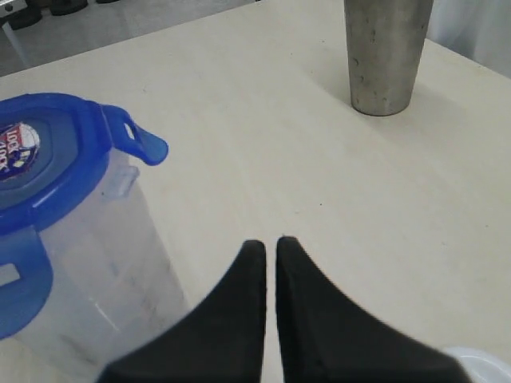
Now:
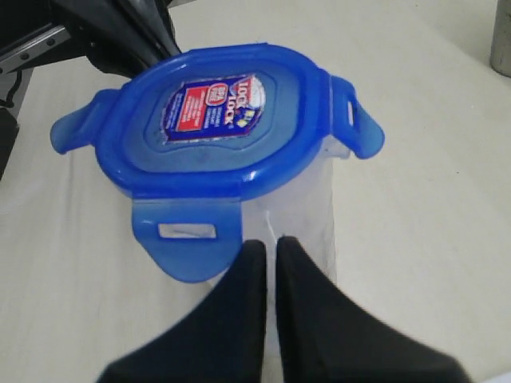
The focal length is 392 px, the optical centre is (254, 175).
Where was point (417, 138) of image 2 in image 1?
[287, 175]
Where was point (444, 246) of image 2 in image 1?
hidden
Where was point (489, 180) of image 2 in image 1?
[348, 210]
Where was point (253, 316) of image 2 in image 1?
on the gripper
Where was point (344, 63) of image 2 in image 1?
[226, 108]
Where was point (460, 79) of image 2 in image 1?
[326, 119]
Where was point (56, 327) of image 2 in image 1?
out of view
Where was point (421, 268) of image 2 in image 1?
hidden
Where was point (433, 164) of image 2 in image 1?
[301, 199]
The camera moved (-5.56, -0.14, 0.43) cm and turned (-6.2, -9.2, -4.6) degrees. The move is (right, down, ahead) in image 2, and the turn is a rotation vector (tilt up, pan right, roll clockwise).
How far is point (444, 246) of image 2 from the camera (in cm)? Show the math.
Same point in image 1: hidden, so can't triangulate
Depth ≈ 28.9 cm
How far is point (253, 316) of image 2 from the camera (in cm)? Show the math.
Same point in image 1: it moves with the camera, so can't triangulate
Depth ≈ 7.3 cm
